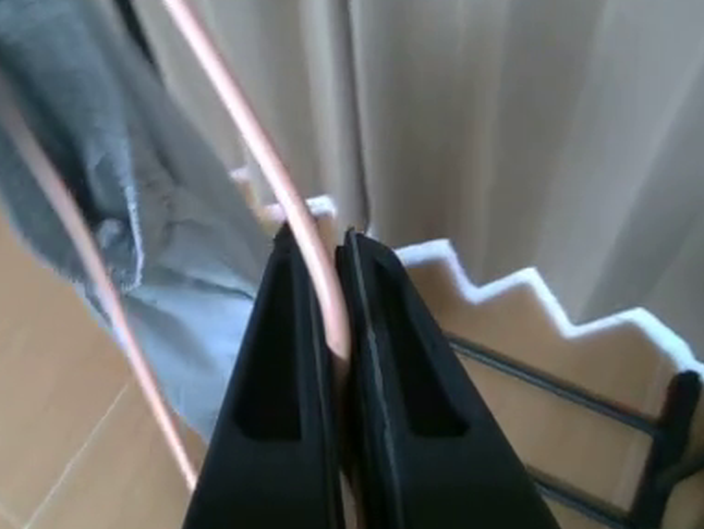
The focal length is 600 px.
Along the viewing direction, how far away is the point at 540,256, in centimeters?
104.0cm
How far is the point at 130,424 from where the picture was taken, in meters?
1.065m
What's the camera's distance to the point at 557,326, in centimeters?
109.7cm
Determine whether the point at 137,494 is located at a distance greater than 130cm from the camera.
no
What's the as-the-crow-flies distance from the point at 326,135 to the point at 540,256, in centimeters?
41.3cm
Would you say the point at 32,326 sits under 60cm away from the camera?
no
